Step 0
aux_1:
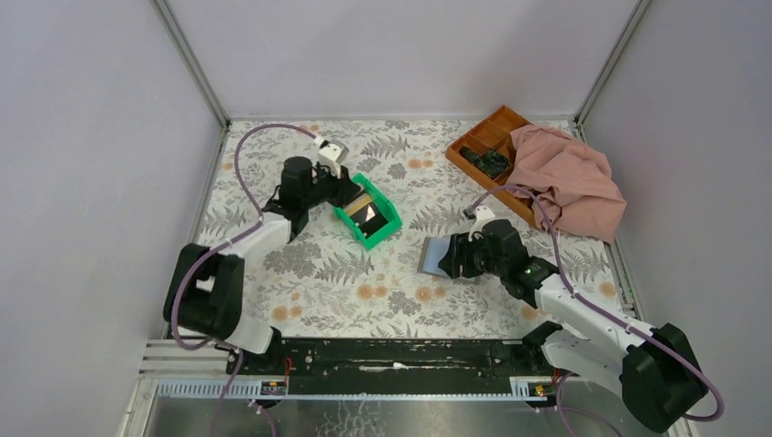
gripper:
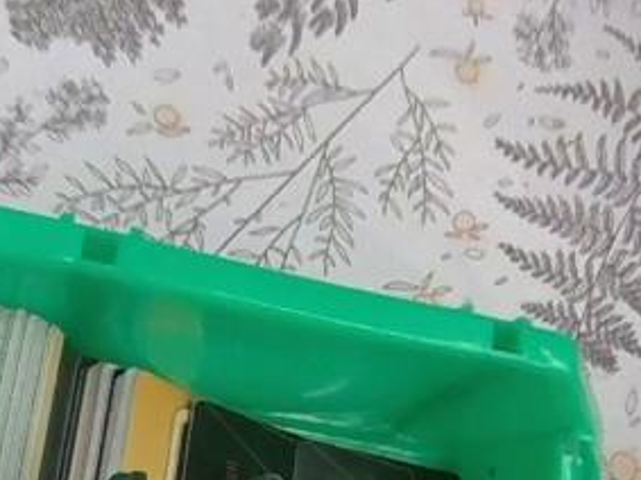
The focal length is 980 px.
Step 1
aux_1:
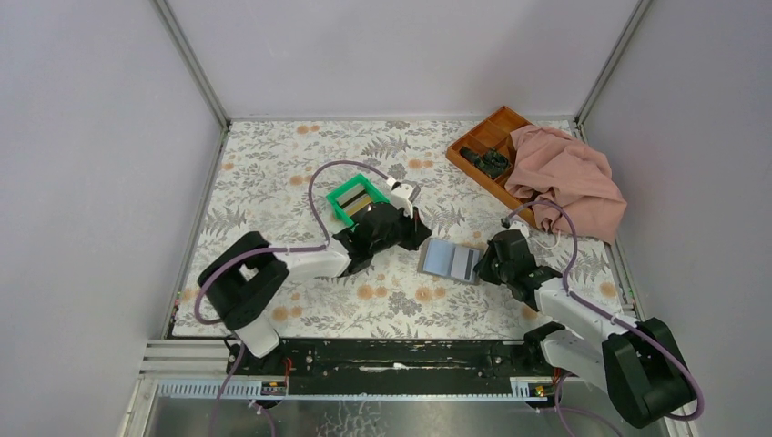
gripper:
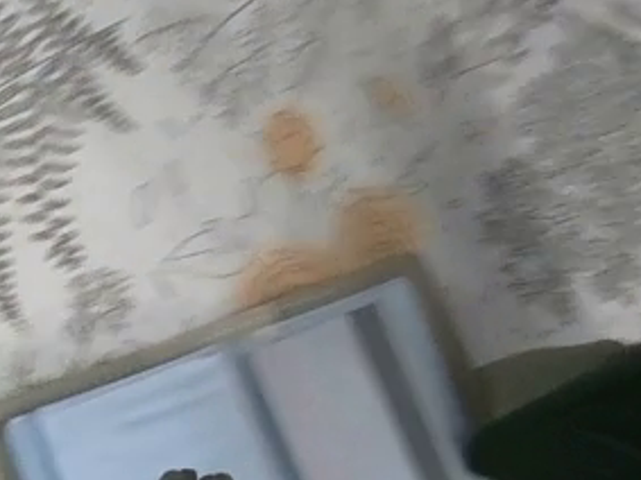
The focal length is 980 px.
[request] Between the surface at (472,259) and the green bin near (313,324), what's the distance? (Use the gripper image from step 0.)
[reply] ~12.0 cm.
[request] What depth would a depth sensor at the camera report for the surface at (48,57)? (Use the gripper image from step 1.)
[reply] ~26.6 cm.
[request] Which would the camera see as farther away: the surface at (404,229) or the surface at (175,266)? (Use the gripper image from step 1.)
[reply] The surface at (404,229).
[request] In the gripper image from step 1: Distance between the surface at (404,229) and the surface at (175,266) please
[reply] ~8.2 cm.
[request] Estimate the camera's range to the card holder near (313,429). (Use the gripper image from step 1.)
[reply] ~26.9 cm.
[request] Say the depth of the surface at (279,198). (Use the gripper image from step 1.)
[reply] ~29.1 cm.
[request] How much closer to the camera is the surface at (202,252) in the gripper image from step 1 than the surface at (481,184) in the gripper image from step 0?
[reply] 5.7 cm.
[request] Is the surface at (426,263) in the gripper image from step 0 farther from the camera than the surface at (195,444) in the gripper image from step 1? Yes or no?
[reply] Yes.
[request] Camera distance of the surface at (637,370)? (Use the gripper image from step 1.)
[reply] ~24.7 cm.
